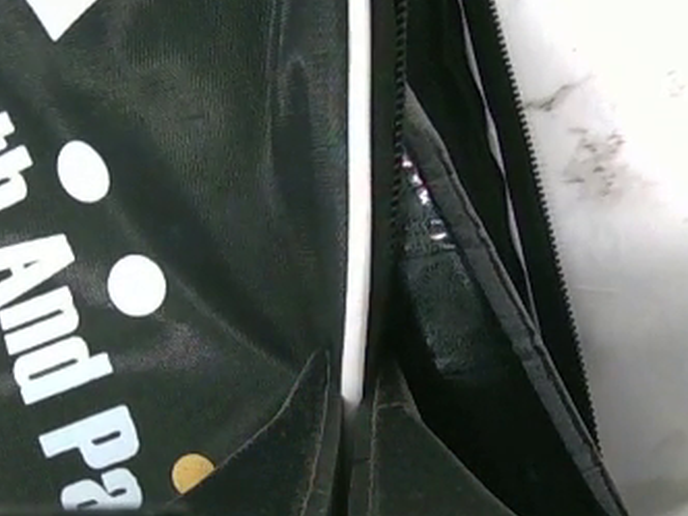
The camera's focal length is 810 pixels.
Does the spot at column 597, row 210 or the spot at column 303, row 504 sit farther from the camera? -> the spot at column 597, row 210
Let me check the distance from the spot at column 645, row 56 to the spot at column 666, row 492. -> 10.0 centimeters
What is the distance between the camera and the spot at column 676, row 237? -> 18.2 centimeters
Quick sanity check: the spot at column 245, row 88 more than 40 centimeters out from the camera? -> no
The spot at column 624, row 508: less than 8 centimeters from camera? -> no
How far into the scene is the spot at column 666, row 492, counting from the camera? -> 18.2 centimeters
